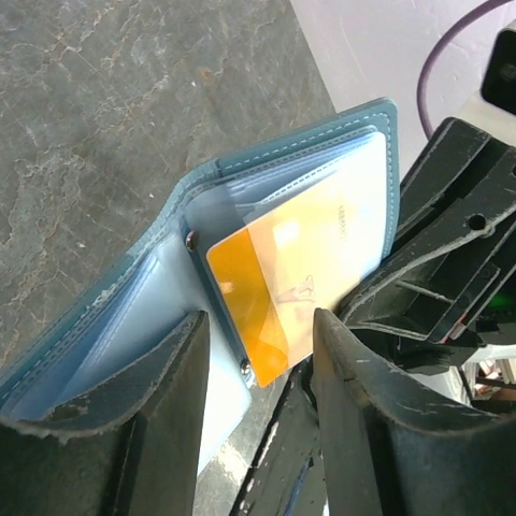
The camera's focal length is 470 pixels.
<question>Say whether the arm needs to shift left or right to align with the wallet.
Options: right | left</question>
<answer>left</answer>
